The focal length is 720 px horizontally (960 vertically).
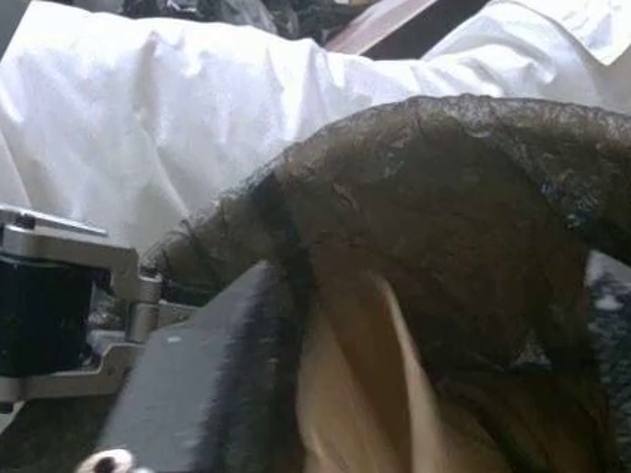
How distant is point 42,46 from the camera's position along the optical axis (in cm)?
48.1

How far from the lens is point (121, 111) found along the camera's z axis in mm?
484

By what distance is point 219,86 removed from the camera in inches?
21.09

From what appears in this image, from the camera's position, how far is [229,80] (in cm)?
54.2

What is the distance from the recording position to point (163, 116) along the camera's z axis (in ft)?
1.644

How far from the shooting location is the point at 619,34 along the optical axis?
2.076ft

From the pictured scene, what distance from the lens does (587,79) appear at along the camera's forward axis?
629 mm
